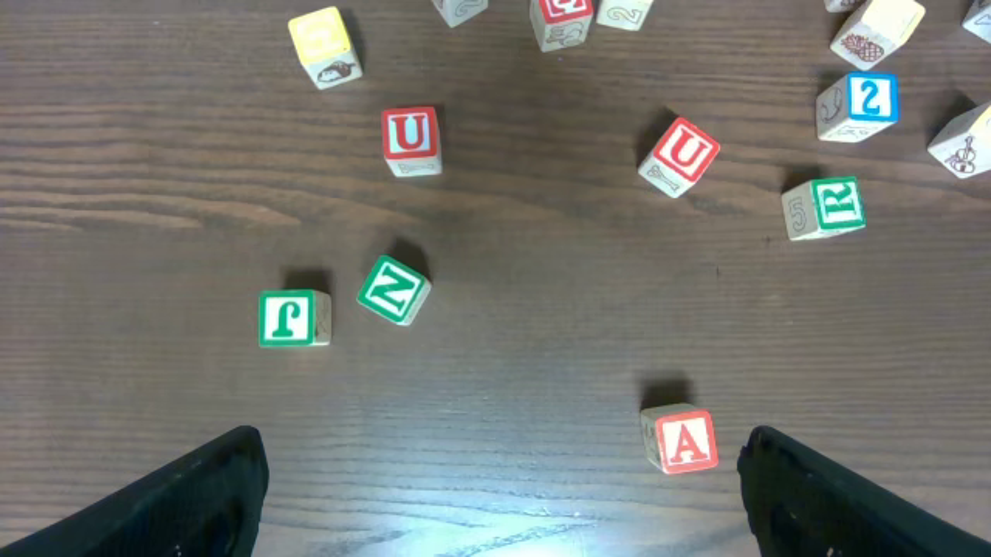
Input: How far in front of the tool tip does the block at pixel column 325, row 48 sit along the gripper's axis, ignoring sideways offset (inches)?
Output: ~9.8 in
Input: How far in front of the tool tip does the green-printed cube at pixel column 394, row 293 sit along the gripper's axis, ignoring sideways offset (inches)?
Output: ~6.7 in
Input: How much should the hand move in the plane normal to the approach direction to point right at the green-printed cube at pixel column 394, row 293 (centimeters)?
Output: 5.6 cm to the left / 5.5 cm down
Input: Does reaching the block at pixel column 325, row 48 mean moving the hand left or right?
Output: Left
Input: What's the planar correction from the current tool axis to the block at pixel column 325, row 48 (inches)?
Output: 3.9 in to the left / 2.6 in up
